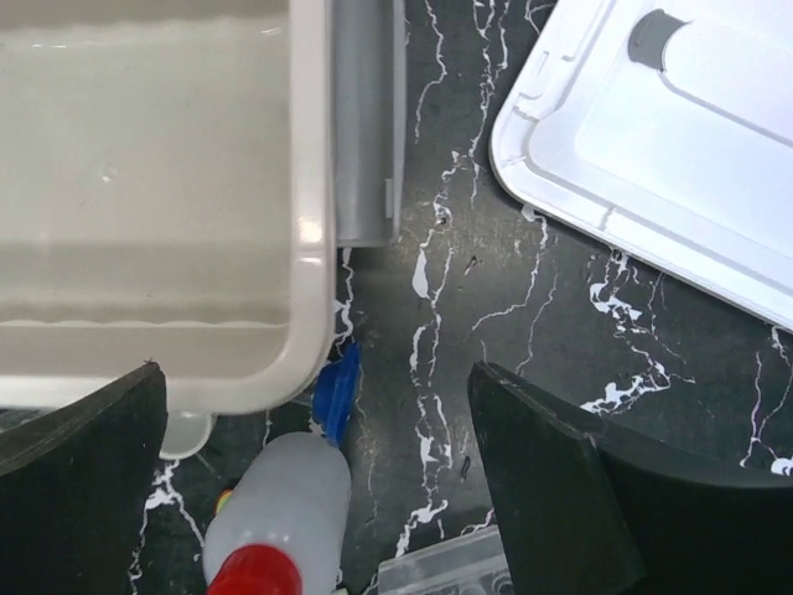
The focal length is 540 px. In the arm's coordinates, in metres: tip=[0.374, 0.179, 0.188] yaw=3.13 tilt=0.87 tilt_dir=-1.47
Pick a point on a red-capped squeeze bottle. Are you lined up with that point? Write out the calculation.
Red-capped squeeze bottle: pixel (284, 521)
Spot straight below the gripper: (309, 358)
Error right in the image ≈ -0.018 m
Error up in the image ≈ -0.073 m
Image right, in the arm's axes = (cos(yaw), sin(yaw)) = (cos(3.13), sin(3.13)) = (-1.000, 0.012)
Image up, in the arm's axes = (-sin(yaw), cos(yaw)) = (-0.012, -1.000)
Move = error right × image right + error up × image up = -0.018 × (-1.000, 0.012) + (-0.073) × (-0.012, -1.000) = (0.019, 0.073) m
Goal = tip + move = (0.374, 0.179) + (0.019, 0.073) = (0.393, 0.252) m
Length of the move = √(0.019² + 0.073²) = 0.075 m
Lined up (within 0.02 m)? 0.075 ≥ 0.02, so no
